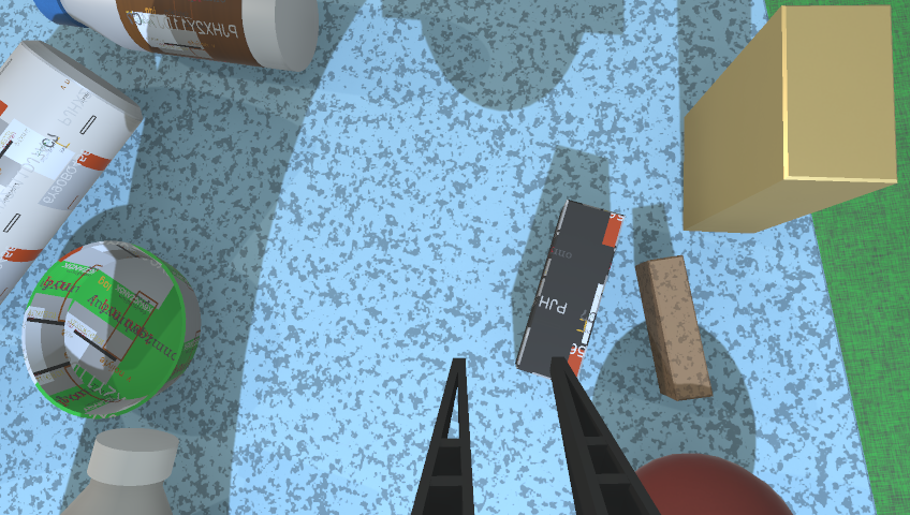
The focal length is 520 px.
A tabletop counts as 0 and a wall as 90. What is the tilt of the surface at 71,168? 80 degrees
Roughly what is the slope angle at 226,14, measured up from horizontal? 31 degrees
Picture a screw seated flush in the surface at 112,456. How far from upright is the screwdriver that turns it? 4 degrees
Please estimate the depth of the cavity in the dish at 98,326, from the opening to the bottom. 0.7 inches
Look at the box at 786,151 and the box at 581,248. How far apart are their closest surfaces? 1.2 inches
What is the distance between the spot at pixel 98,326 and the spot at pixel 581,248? 9.2 inches
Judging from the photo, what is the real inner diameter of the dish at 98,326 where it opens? 3.0 inches
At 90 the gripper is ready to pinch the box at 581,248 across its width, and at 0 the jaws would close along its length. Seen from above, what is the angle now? 72 degrees
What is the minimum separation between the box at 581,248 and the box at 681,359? 0.6 inches
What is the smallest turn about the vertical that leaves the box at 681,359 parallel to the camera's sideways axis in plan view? 81 degrees
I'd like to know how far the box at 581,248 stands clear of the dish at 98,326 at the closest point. 5.8 inches
